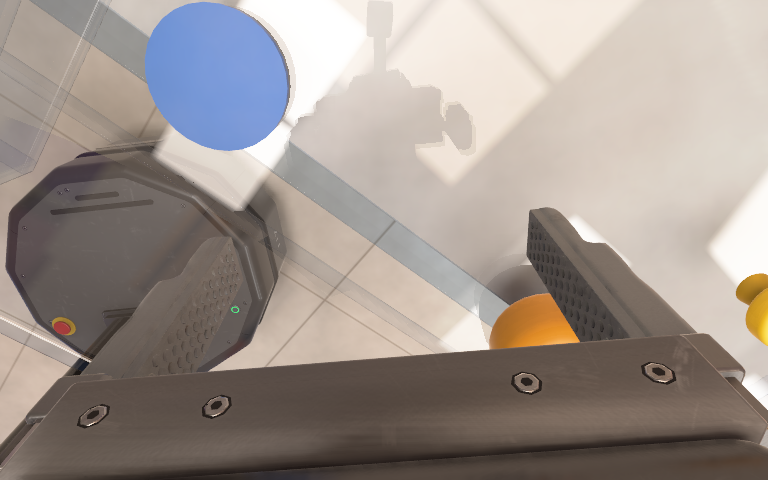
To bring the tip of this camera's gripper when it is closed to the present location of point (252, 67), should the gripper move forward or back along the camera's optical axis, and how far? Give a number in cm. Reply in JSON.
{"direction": "forward", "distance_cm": 3.5}

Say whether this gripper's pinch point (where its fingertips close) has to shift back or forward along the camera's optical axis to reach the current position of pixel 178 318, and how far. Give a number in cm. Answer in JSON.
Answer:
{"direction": "back", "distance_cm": 4.5}

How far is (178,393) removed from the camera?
0.07 metres

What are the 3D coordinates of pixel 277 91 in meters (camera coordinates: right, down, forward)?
(-0.051, -0.071, 0.204)

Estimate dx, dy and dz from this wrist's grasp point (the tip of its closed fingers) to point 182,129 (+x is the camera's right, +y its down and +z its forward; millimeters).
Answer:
(-98, -57, 48)

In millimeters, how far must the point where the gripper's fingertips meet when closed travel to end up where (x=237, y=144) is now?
102

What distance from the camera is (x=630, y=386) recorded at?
6.6 cm

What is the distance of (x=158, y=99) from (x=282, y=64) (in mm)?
63

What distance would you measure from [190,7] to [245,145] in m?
0.06

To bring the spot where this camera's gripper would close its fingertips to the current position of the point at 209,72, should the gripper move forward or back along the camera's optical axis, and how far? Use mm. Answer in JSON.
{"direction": "forward", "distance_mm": 36}

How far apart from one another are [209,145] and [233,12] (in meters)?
0.06

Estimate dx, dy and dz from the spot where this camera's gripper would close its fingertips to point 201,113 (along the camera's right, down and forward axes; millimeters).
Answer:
(-88, -64, 44)

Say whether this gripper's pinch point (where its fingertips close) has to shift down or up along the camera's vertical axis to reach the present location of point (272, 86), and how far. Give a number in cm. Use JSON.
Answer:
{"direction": "up", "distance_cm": 7.5}

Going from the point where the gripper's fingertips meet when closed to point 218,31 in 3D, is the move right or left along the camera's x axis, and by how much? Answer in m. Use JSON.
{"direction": "left", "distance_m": 0.073}

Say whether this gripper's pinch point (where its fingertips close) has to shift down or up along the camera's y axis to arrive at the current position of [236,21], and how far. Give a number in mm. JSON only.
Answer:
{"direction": "up", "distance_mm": 100}

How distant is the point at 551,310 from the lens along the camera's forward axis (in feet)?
0.79

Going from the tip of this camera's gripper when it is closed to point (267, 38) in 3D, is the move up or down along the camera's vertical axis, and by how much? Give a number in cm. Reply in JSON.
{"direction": "up", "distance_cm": 9.3}

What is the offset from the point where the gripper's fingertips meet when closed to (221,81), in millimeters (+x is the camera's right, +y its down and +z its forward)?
(-75, -77, 38)

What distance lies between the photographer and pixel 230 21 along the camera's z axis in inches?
7.51

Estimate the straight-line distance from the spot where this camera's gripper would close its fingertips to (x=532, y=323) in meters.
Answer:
0.12
